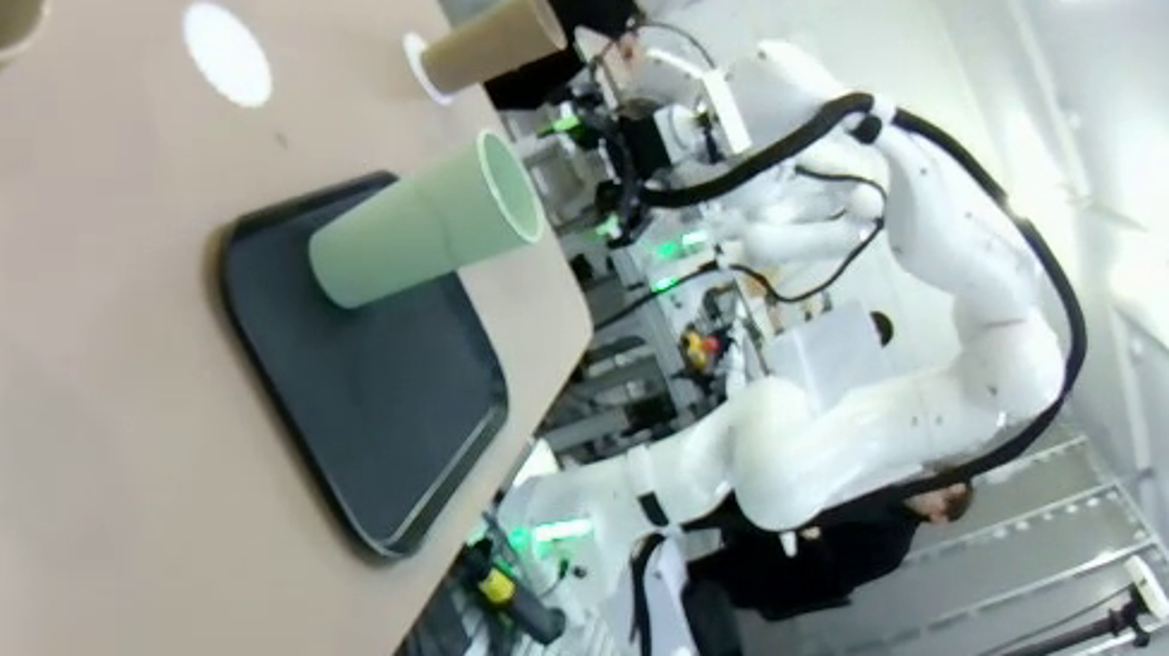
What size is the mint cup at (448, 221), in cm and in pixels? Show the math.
Actual size ≈ 17.4 cm
Edge pixels: (327, 293), (527, 175)
Size in the image = √((527 − 327)² + (293 − 175)²) = 232 px
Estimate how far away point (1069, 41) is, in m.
3.138
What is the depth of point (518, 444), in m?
0.866
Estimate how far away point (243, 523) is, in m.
0.496
